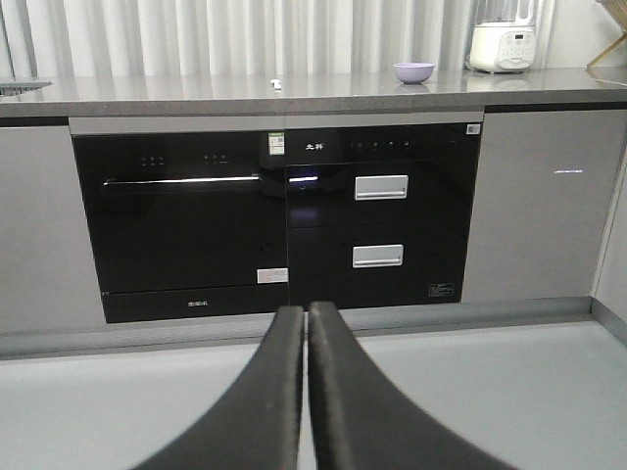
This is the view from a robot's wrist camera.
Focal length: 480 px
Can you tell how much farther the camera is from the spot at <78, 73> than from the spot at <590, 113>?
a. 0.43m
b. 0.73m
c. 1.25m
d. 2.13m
a. 0.43m

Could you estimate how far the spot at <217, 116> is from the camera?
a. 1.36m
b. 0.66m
a. 1.36m

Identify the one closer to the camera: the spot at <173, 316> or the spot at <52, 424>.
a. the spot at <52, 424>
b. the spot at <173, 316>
a. the spot at <52, 424>

